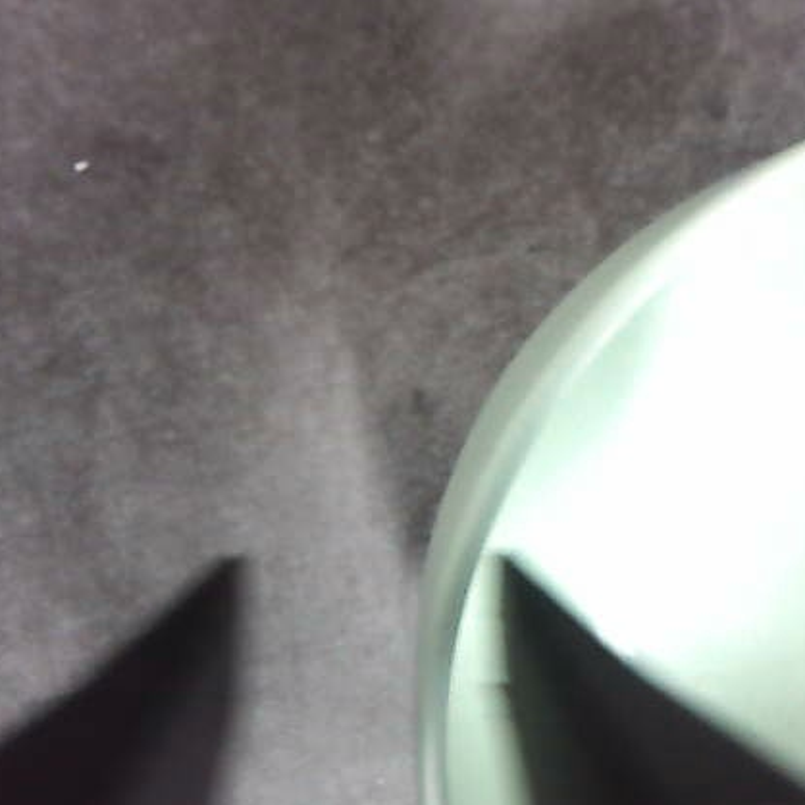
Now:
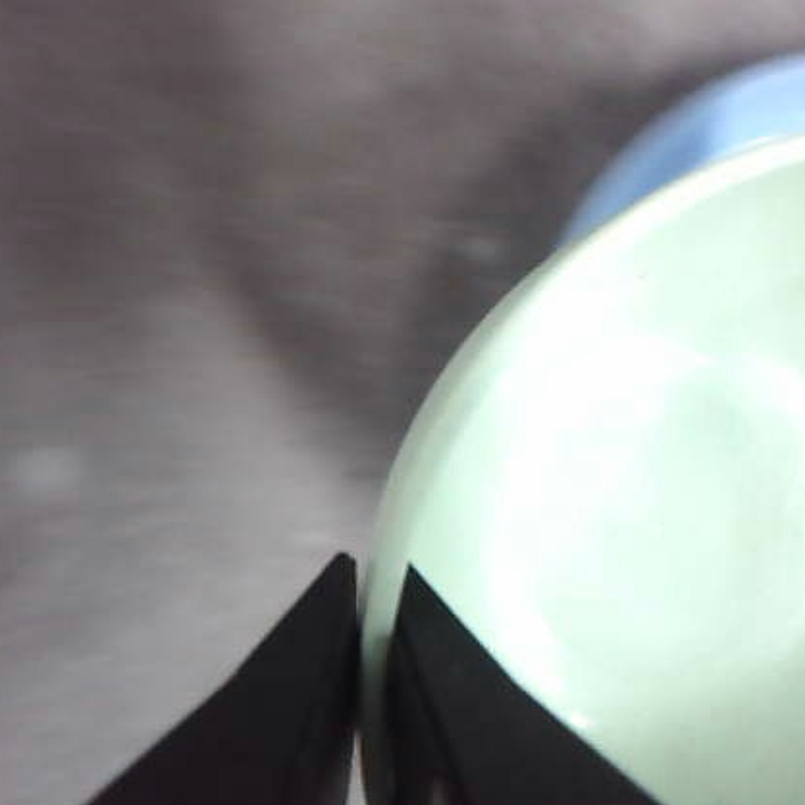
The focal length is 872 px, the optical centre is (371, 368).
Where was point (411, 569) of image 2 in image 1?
on the gripper
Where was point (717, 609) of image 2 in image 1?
out of view
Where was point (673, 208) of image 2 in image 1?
moved
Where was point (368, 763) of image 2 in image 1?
on the gripper
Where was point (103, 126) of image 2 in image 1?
out of view
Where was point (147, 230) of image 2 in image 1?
out of view
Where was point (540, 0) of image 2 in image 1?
out of view
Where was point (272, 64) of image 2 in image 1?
out of view
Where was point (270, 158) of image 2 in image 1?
out of view
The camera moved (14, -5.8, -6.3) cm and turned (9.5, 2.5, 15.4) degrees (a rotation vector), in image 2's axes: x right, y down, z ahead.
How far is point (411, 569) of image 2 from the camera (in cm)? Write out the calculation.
Same point in image 1: it moves with the camera, so can't triangulate
Depth ≈ 11.2 cm
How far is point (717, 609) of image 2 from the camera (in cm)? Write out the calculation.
Same point in image 1: out of view, so can't triangulate
Depth ≈ 14.4 cm
